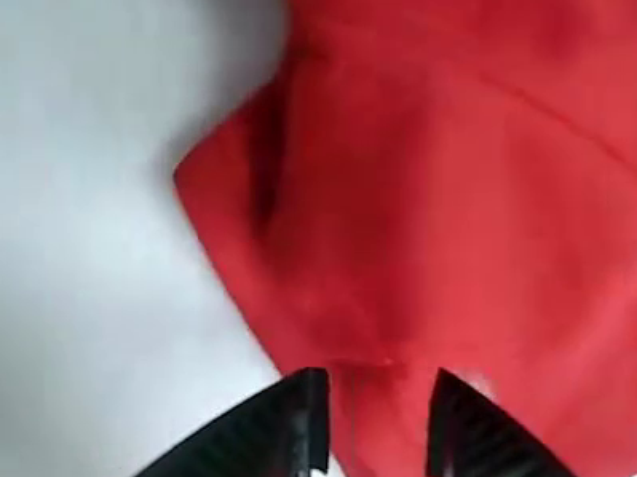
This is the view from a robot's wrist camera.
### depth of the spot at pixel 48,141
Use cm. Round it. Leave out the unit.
15

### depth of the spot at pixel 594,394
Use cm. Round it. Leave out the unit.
17

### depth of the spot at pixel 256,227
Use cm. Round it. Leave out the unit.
16

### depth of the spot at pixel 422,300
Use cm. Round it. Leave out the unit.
15

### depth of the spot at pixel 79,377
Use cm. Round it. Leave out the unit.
17

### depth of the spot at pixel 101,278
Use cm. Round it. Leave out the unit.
16

